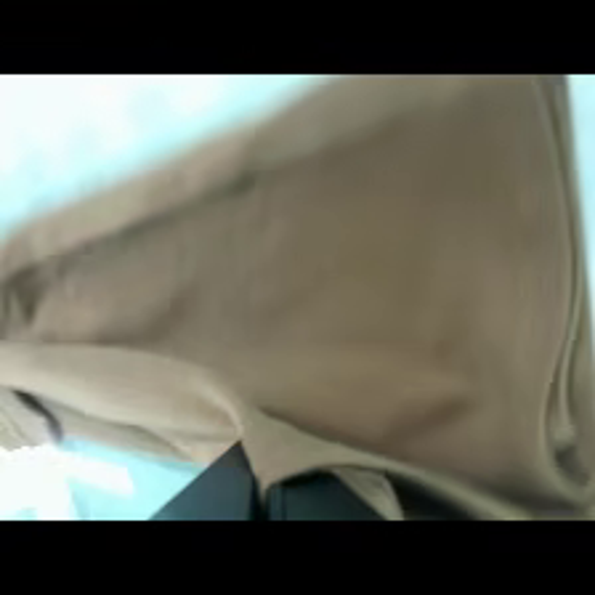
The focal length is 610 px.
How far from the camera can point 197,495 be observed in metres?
0.141

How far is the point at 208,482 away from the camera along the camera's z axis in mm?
148
